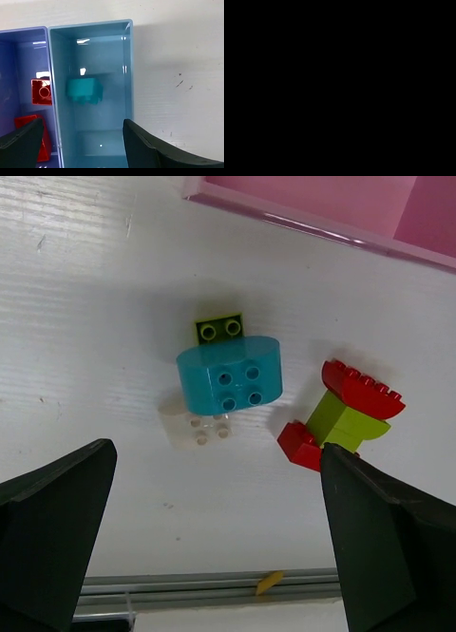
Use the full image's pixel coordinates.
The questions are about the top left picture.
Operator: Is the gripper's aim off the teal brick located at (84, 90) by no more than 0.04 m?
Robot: Yes.
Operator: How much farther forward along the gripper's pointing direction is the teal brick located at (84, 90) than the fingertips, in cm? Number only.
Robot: 5.6
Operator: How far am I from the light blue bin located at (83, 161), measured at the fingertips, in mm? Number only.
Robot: 114
